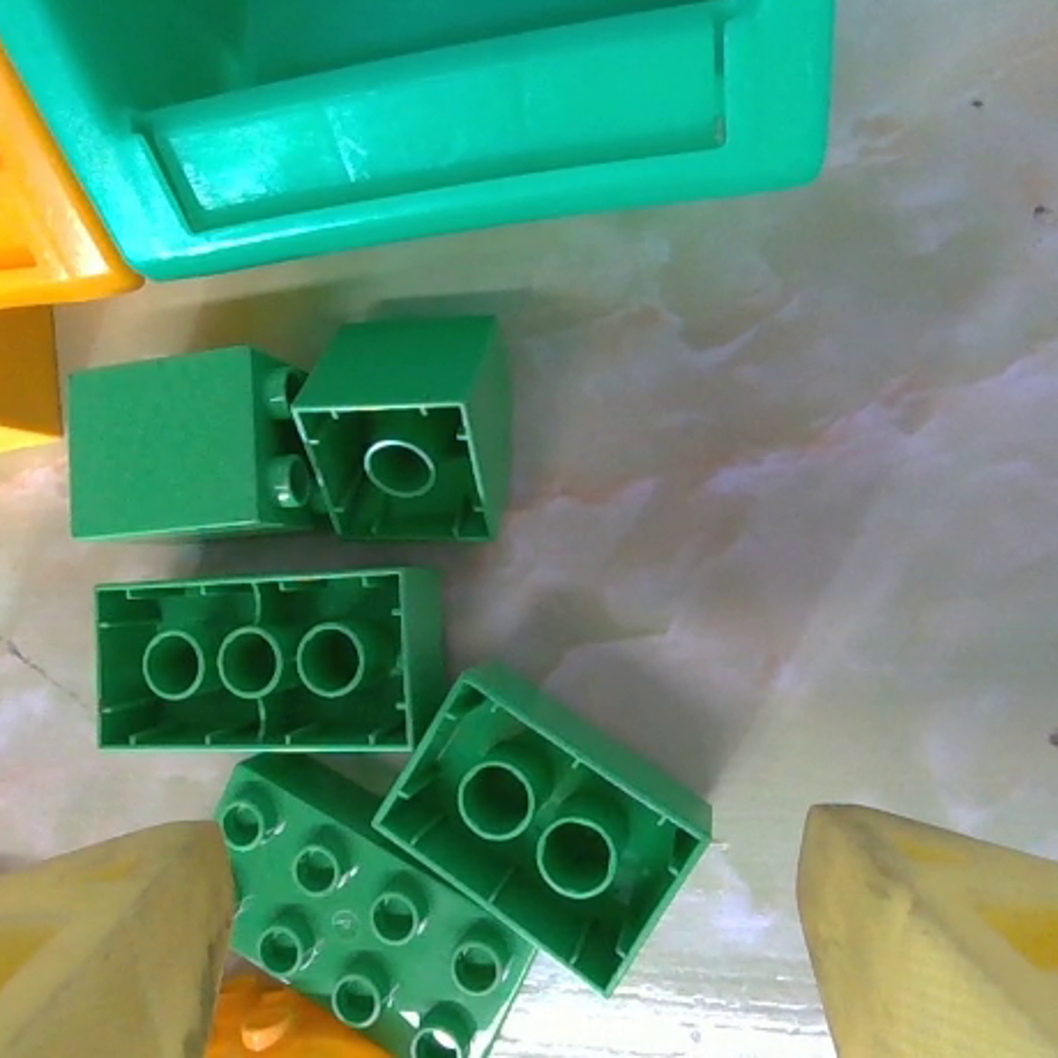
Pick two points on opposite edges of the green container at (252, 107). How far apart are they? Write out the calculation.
Physical size ≈ 12.1 cm
Opposite edges: (42, 115), (826, 115)
Apparent size = 826 - 42 = 784 px
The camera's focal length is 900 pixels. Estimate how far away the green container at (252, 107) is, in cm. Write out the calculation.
Depth = focal length · physical size / apparent size = 900 · 12.1 / 784 = 13.9 cm
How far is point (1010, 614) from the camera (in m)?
0.153
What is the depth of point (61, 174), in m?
0.150
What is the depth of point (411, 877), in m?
0.155
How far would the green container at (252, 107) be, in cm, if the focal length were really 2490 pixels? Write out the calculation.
Depth = focal length · physical size / apparent size = 2490 · 12.1 / 784 = 38.4 cm
